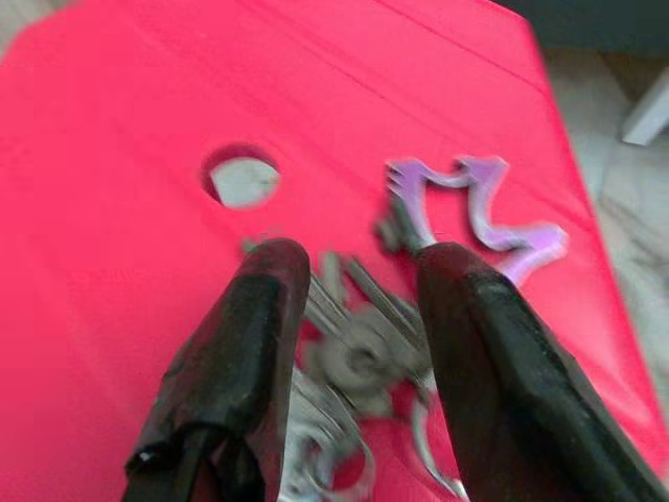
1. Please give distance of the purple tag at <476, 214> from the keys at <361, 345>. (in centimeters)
6.0
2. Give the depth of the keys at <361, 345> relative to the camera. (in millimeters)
117
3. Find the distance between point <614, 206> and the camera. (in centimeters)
70.0
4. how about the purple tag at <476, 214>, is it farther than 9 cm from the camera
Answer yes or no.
yes
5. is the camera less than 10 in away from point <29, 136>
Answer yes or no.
yes
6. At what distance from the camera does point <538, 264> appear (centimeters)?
13.2
